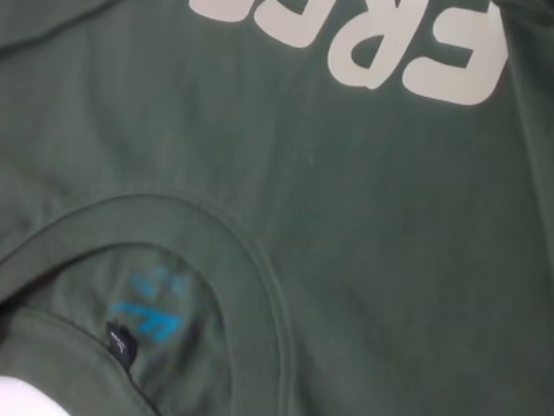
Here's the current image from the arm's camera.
direct distance the collar located at column 133, row 220–the point at column 11, row 315: 71 millimetres
the collar located at column 133, row 220 camera distance: 343 millimetres
range to the point at column 410, row 173: 277 millimetres
the point at column 156, row 186 vs the point at column 530, row 22 nearer: The point at column 530, row 22
the point at column 478, row 30 distance from viewpoint: 278 millimetres
distance camera to the point at column 11, row 315: 364 millimetres
